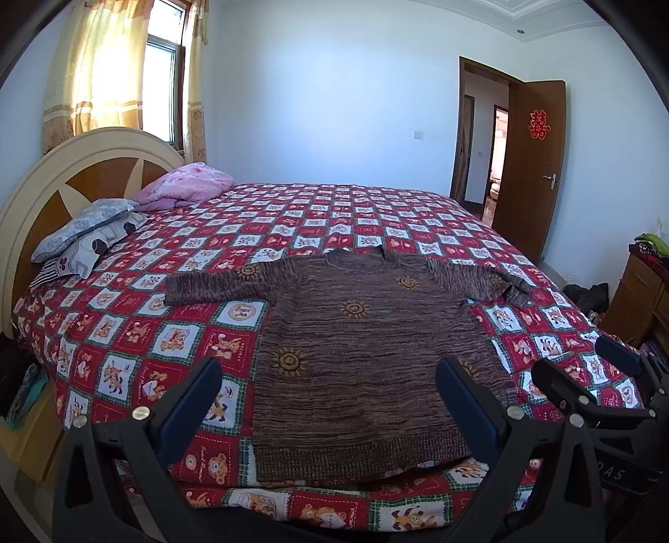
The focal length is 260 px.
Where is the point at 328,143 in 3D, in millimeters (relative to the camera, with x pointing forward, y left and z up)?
(2021, -18, 1239)

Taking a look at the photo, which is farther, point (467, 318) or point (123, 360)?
point (467, 318)

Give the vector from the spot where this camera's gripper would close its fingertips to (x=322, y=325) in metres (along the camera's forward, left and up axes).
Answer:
(0.299, 0.007, -0.036)

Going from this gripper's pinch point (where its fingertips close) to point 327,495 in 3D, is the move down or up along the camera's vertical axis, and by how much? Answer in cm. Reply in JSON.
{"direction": "down", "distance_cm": 20.5}

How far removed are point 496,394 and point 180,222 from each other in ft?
3.563

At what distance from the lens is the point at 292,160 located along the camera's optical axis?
6.863ft

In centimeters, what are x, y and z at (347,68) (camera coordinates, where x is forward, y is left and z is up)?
(165.8, -18.4, 189.7)

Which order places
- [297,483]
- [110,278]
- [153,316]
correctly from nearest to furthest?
[297,483] → [153,316] → [110,278]

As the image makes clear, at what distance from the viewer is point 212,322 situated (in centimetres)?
41.3

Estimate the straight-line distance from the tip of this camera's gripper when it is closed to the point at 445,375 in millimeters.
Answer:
62

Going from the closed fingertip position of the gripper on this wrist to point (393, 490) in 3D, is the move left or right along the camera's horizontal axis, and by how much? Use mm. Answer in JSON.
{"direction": "right", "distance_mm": 85}

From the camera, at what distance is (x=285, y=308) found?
17.88 inches

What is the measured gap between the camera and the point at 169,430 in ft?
0.197

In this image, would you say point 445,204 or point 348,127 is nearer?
point 445,204

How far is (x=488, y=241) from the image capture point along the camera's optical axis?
789mm

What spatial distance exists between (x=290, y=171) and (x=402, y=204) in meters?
1.374

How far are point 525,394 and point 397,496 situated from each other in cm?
25.9

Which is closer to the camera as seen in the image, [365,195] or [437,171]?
[365,195]

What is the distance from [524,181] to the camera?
6.100 feet

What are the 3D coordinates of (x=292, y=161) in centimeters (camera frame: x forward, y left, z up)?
(209.9, 31.1, 109.0)

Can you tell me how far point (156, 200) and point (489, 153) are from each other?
4.518m

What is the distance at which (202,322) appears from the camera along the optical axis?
40.8cm

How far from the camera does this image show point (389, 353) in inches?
15.17

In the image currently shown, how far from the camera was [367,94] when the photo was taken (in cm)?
178.7

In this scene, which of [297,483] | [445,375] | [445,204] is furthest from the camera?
[445,204]

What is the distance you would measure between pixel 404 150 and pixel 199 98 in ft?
5.898

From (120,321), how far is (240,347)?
0.271 metres
